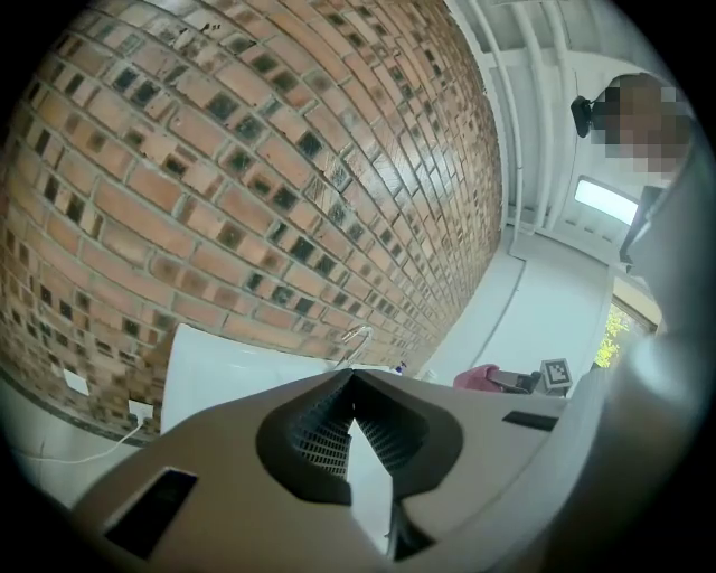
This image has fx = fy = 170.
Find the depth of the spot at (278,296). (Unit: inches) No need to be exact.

About 15 inches

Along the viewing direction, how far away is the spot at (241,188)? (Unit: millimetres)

About 253 millimetres

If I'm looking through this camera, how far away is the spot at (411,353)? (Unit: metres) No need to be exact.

About 1.17 metres

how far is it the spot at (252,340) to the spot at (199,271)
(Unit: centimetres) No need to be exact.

About 23 centimetres

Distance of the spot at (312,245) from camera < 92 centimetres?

Yep

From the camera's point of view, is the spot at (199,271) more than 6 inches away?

Yep

